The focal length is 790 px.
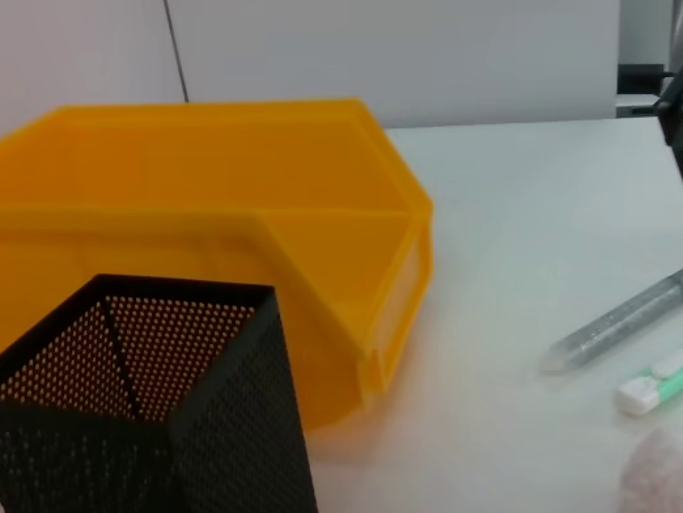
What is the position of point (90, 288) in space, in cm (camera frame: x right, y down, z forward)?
(-8.8, 1.1, 28.1)

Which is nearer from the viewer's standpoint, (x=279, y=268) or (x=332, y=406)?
(x=279, y=268)

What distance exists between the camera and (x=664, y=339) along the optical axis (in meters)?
0.393

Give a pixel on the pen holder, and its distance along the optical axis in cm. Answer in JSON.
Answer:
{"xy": [155, 440], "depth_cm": 20.7}

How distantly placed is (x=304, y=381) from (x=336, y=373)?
0.72 inches

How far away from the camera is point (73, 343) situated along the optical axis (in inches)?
10.79

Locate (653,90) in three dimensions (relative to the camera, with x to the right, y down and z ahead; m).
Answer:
(0.874, -0.465, 2.247)

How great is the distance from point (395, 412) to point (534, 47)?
0.437 meters

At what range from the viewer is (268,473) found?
261mm

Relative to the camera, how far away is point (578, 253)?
483 mm

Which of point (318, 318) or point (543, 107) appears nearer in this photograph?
point (318, 318)

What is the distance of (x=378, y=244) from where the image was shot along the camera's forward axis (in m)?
0.428

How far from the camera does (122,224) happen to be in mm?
313

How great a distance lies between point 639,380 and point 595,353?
0.119 ft

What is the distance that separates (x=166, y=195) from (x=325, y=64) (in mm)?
325

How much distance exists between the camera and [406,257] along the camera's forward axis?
37.4 centimetres

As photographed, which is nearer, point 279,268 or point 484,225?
point 279,268

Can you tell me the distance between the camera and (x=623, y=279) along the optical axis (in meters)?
0.450

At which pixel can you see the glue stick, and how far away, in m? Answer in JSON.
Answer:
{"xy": [631, 313], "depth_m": 0.397}
